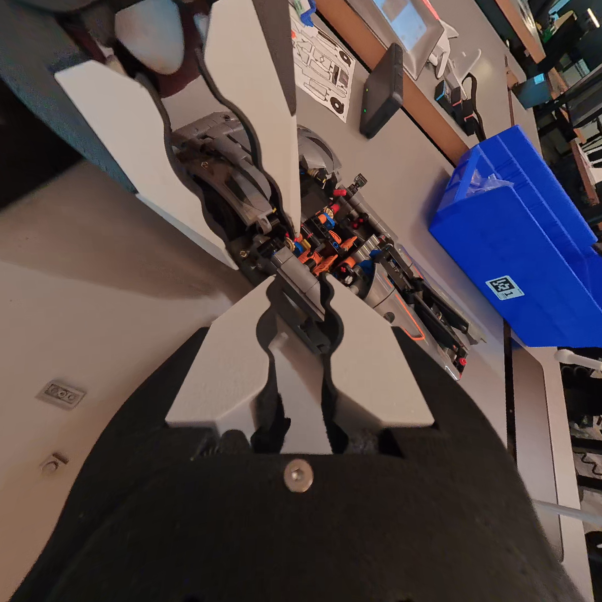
- how much deeper in the frame is the screen at <407, 29> than the black box at <381, 91>
Use centimetres. No need to be exact. Number only.
= 7
- How far is the loose grey plate at <61, 394> away from the surface at <237, 131>? Use centimetres. No need to be exact. Number only.
= 20
- In the actual world, the black box at <381, 91> is how far from the blue bin at <521, 244>? Use centimetres. No need to be exact. Number only.
= 26
- Check if the loose grey plate at <61, 394> is closer to camera than the surface at <436, 419>. (Y/N)
= N
- The sticker sheet at <325, 75> and the surface at <190, 161>: which of them is farther from the lens?
= sticker sheet at <325, 75>
- Distance of the surface at <237, 131> from the lens? Use centimetres. No need to be exact. Number only.
= 18
- Calculate the distance from the surface at <190, 161> to the screen at <407, 29>. Use centimetres. No need to be exact. Number only.
= 47
- Is the blue bin at <521, 244> more than 64 cm from where the picture was taken? (Y/N)
= N
